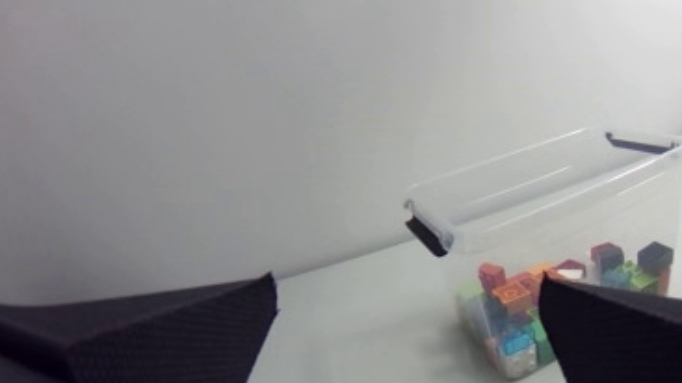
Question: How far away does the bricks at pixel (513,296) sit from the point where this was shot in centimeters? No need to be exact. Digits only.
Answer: 32

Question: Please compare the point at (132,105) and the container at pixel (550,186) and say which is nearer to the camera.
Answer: container at pixel (550,186)

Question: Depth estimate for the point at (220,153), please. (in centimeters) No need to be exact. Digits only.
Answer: 75

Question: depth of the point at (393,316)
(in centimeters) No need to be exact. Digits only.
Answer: 55

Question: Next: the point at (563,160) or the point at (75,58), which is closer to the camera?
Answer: point at (563,160)

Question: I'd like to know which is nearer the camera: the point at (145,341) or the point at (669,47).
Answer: point at (145,341)

